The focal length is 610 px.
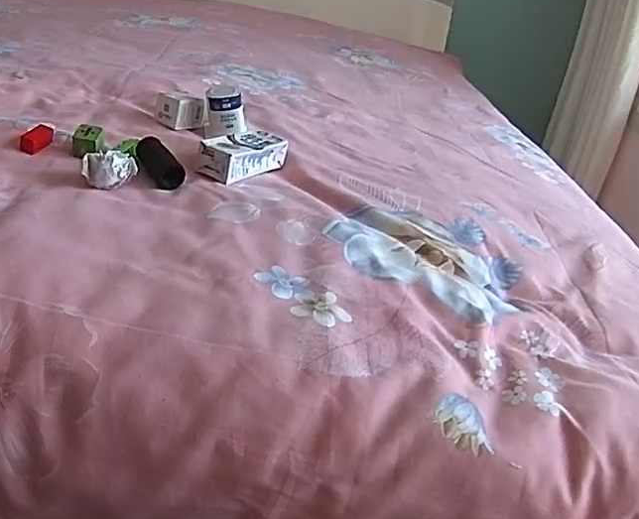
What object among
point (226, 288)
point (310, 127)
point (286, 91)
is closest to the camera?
point (226, 288)

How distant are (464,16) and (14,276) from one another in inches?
91.84

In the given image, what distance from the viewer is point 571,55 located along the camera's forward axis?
233.6cm

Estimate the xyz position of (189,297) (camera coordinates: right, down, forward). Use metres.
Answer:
(-0.097, 0.028, 0.449)

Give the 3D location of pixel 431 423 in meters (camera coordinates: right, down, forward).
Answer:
(0.082, 0.111, 0.419)

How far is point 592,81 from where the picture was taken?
2.075 meters

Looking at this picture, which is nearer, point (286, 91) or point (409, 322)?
point (409, 322)

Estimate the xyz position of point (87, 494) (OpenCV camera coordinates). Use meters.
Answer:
(-0.155, 0.160, 0.372)

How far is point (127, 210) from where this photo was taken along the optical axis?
55.7 cm

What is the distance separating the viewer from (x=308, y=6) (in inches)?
89.16

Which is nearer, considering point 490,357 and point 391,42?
point 490,357

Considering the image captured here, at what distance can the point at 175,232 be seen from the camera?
53.4cm

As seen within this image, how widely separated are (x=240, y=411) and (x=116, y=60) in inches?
38.86

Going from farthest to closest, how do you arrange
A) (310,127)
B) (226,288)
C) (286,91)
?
1. (286,91)
2. (310,127)
3. (226,288)

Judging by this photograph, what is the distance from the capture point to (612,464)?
1.453 feet

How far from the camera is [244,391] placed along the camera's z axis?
398mm

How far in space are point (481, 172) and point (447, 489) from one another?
2.265ft

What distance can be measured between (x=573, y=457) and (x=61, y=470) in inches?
15.34

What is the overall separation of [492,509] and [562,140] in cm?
215.8

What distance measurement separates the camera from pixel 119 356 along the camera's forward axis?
39.0 cm

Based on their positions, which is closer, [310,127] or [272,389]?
[272,389]

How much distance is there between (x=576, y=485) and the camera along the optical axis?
0.426m

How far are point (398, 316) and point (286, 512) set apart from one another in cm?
19.4
